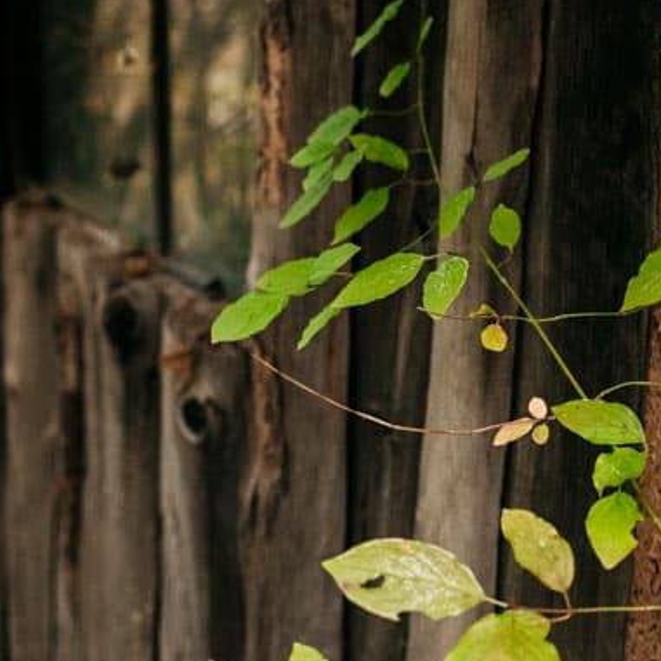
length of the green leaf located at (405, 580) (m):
0.10
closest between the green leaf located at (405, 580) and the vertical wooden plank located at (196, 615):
green leaf
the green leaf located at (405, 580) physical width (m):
0.05
